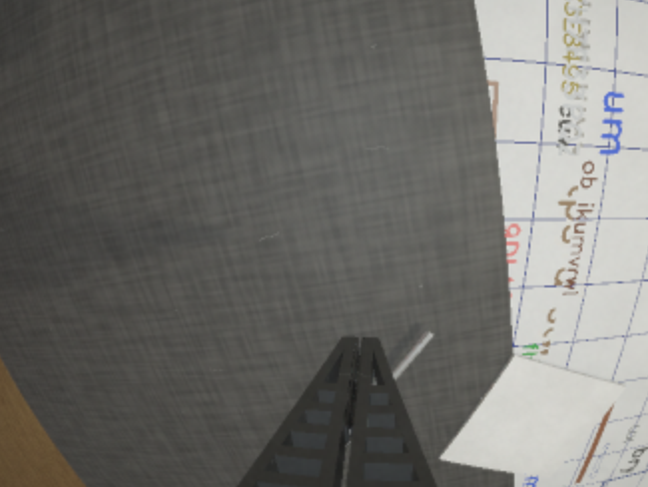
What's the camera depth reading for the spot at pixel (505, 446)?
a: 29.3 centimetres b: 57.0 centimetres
a
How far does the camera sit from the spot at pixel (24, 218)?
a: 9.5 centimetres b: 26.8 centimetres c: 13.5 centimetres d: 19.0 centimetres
b
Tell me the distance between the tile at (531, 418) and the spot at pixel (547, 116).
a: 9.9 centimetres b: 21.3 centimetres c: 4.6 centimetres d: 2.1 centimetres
b
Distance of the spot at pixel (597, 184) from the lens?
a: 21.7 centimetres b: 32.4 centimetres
a
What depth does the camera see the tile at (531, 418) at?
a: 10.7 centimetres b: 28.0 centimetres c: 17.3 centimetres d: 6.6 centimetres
b
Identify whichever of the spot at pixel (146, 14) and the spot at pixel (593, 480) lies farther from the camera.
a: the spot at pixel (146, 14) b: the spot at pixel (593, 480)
b
